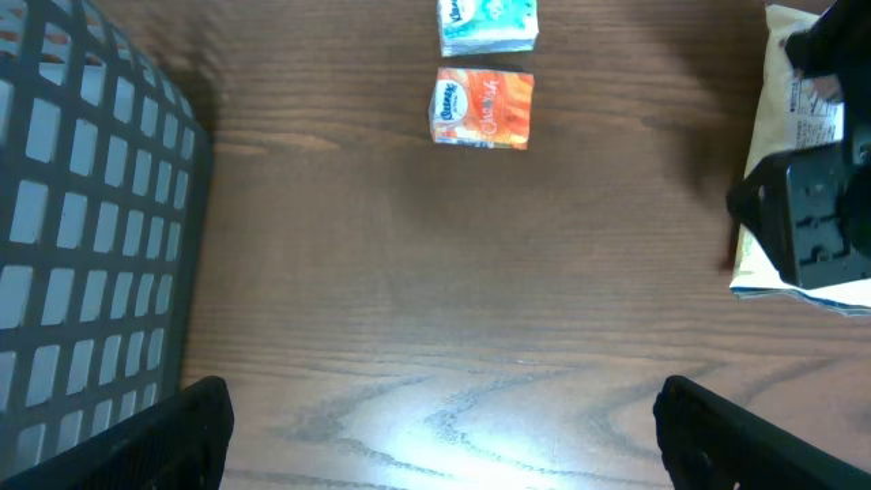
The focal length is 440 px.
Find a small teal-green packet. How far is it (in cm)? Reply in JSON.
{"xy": [485, 26], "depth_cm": 33.2}
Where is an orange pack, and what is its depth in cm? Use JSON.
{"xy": [482, 97], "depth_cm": 32.8}
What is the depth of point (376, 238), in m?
0.347
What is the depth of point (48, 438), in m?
0.206
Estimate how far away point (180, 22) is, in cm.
37.7
